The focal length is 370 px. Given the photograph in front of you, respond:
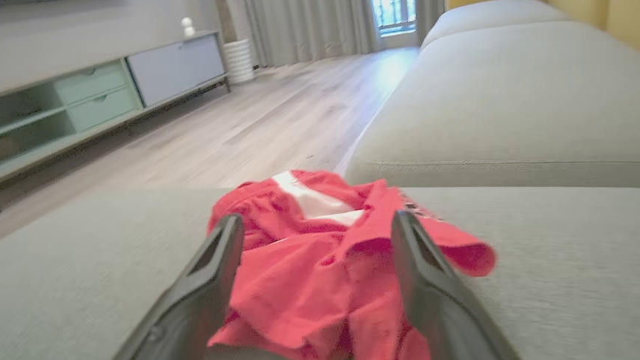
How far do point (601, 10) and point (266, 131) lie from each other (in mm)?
1471

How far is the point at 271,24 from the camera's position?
3.828m

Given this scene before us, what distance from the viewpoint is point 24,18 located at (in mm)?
1992

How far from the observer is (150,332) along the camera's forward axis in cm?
6.7

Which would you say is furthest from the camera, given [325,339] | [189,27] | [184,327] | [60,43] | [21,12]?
[189,27]

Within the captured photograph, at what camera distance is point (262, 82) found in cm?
327.6

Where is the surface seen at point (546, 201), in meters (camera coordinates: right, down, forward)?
(0.200, 0.019, 0.322)

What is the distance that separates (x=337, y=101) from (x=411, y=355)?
6.968ft

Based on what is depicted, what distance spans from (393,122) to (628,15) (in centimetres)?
91.3

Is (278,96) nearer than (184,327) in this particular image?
No

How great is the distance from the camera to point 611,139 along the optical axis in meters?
0.458

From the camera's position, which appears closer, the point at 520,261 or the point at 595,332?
the point at 595,332

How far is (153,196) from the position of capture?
0.508 m

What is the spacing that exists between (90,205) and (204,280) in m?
0.532

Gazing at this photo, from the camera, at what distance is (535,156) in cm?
47.8

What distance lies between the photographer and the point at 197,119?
2.474 metres

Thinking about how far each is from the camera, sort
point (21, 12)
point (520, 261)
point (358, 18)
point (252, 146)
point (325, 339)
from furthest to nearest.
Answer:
1. point (358, 18)
2. point (21, 12)
3. point (252, 146)
4. point (520, 261)
5. point (325, 339)

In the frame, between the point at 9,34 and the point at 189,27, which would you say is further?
the point at 189,27

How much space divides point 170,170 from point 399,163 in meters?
1.399

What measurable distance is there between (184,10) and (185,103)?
775 millimetres

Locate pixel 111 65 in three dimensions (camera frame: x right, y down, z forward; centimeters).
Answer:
(-122.3, -67.1, 212.8)

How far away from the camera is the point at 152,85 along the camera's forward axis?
2.365 metres

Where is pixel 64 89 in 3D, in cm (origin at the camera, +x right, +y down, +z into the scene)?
(-134.1, -47.5, 188.2)
